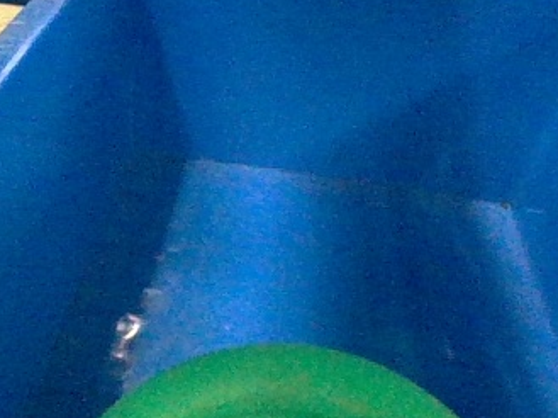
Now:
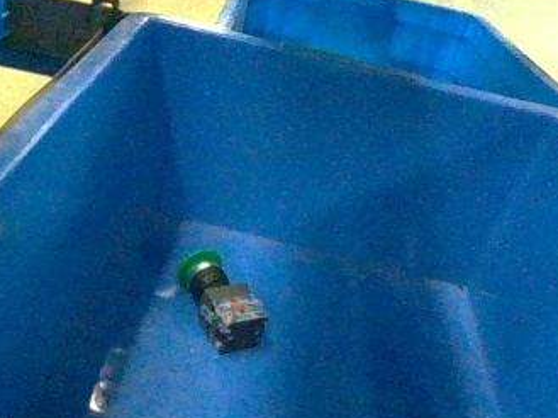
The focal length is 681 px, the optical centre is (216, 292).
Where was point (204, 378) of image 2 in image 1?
[222, 342]
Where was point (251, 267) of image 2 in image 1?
[268, 206]
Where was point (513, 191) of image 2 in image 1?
out of view
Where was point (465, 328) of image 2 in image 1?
[512, 252]
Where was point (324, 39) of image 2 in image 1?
out of view
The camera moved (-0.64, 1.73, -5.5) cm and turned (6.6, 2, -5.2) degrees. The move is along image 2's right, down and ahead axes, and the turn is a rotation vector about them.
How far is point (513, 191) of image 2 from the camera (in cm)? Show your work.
Match in image 1: out of view, so can't triangulate
Depth by eye ~ 55.5 cm
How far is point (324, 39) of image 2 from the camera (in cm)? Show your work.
Match in image 1: out of view, so can't triangulate
Depth by eye ~ 94.6 cm
